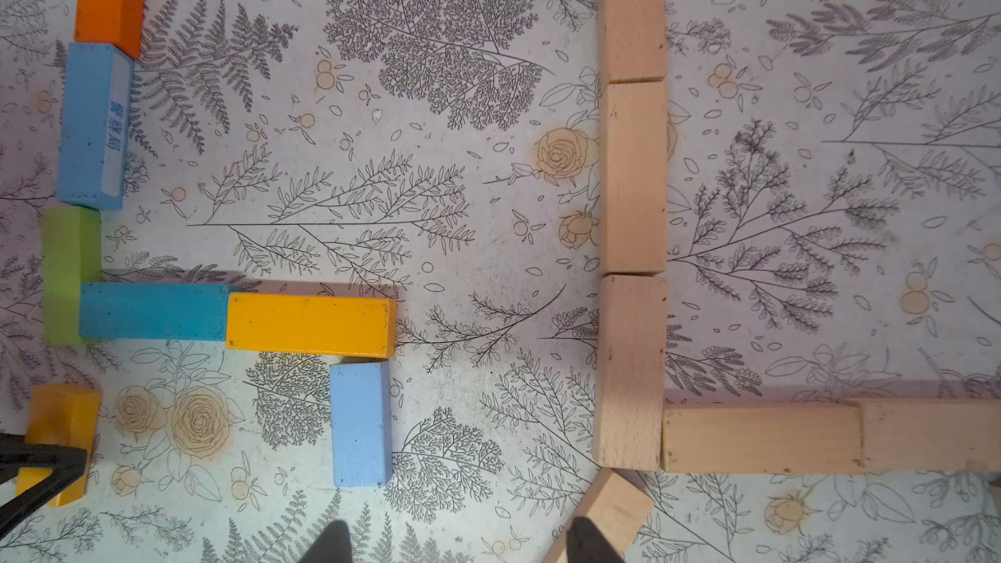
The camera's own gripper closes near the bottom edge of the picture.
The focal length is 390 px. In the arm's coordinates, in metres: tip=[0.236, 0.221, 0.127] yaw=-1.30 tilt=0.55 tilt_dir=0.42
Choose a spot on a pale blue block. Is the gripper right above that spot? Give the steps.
Pale blue block: pixel (360, 423)
Spot straight below the gripper: (478, 442)
Gap right in the picture ≈ -0.063 m
Gap up in the picture ≈ 0.010 m
Picture right, in the arm's axes = (cos(yaw), sin(yaw)) = (cos(-1.30), sin(-1.30)) = (0.267, -0.964)
Picture up, in the arm's axes = (-sin(yaw), cos(yaw)) = (0.964, 0.267)
Move = gap right × picture right + gap up × picture up = -0.063 × (0.267, -0.964) + 0.010 × (0.964, 0.267) = (-0.007, 0.063) m
Target = tip + move = (0.236, 0.221) + (-0.007, 0.063) = (0.229, 0.284) m
Length of the move = √((-0.007)² + 0.063²) = 0.063 m
Lined up (within 0.02 m)? 0.063 ≥ 0.02, so no
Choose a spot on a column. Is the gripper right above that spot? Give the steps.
Column: pixel (631, 227)
Spot straight below the gripper: (478, 442)
Gap right in the picture ≈ 0.077 m
Gap up in the picture ≈ 0.105 m
Picture right, in the arm's axes = (cos(yaw), sin(yaw)) = (cos(-1.30), sin(-1.30)) = (0.267, -0.964)
Picture up, in the arm's axes = (-sin(yaw), cos(yaw)) = (0.964, 0.267)
Move = gap right × picture right + gap up × picture up = 0.077 × (0.267, -0.964) + 0.105 × (0.964, 0.267) = (0.122, -0.046) m
Target = tip + move = (0.236, 0.221) + (0.122, -0.046) = (0.358, 0.175) m
Length of the move = √(0.122² + (-0.046)²) = 0.130 m
Lined up (within 0.02 m)? 0.130 ≥ 0.02, so no
